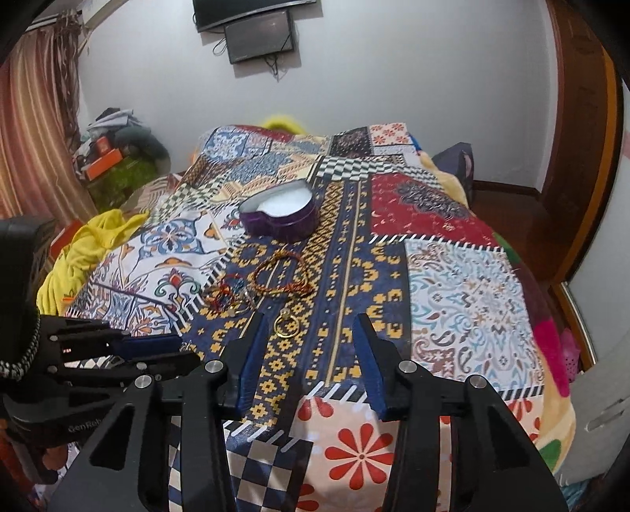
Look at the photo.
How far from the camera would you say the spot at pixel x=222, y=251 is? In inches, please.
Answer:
10.8 inches
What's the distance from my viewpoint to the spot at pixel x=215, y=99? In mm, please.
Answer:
1251 millimetres
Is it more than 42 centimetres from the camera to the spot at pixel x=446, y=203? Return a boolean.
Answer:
false
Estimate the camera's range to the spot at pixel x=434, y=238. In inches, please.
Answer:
8.9 inches
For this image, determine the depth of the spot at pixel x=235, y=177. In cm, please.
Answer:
42.2 centimetres
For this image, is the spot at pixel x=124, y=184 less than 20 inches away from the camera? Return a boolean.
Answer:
false
